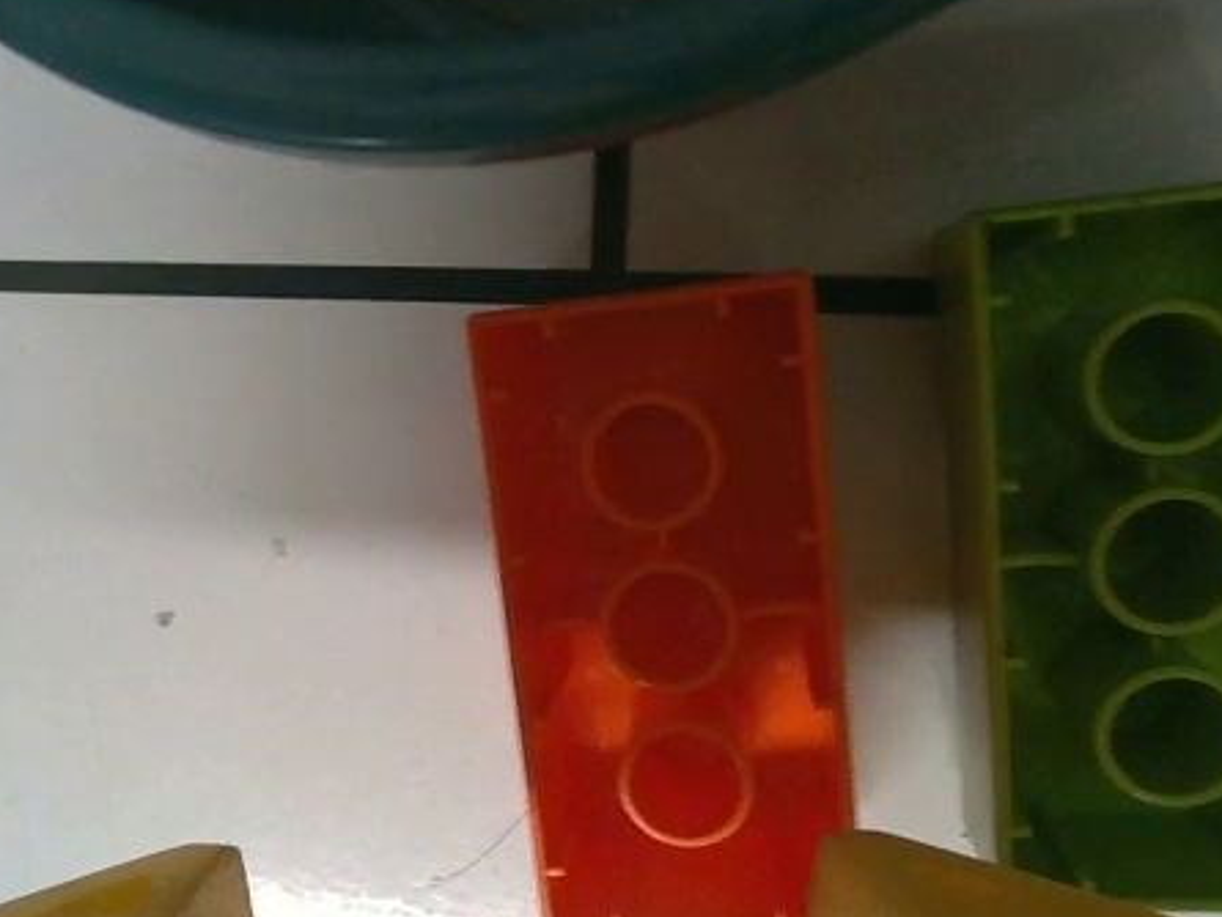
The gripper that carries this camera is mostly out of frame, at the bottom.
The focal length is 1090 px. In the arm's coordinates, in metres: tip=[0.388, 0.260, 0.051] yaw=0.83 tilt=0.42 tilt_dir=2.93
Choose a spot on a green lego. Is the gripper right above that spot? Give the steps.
Green lego: pixel (1165, 355)
Going straight down, the gripper lands at: (558, 826)
Gap right in the image ~ 0.056 m
Gap up in the image ~ 0.046 m
Image right, in the arm's axes = (cos(yaw), sin(yaw)) = (cos(0.83), sin(0.83)) = (0.675, 0.738)
Image up, in the arm's axes = (-sin(yaw), cos(yaw)) = (-0.738, 0.675)
Move = gap right * image right + gap up * image up = 0.056 * (0.675, 0.738) + 0.046 * (-0.738, 0.675) = (0.004, 0.072) m
New position = tip + move = (0.388, 0.260) + (0.004, 0.072) = (0.392, 0.332) m
Distance to move = sqrt(0.004**2 + 0.072**2) = 0.072 m
Lined up (within 0.02 m)? 0.072 >= 0.02, so no
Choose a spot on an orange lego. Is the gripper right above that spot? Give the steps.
Orange lego: pixel (652, 424)
Going straight down, the gripper lands at: (558, 826)
Gap right in the image ~ 0.010 m
Gap up in the image ~ 0.040 m
Image right, in the arm's axes = (cos(yaw), sin(yaw)) = (cos(0.83), sin(0.83)) = (0.675, 0.738)
Image up, in the arm's axes = (-sin(yaw), cos(yaw)) = (-0.738, 0.675)
Move = gap right * image right + gap up * image up = 0.010 * (0.675, 0.738) + 0.040 * (-0.738, 0.675) = (-0.023, 0.034) m
New position = tip + move = (0.388, 0.260) + (-0.023, 0.034) = (0.365, 0.294) m
Distance to move = sqrt((-0.023)**2 + 0.034**2) = 0.041 m
Lined up (within 0.02 m)? 0.041 >= 0.02, so no
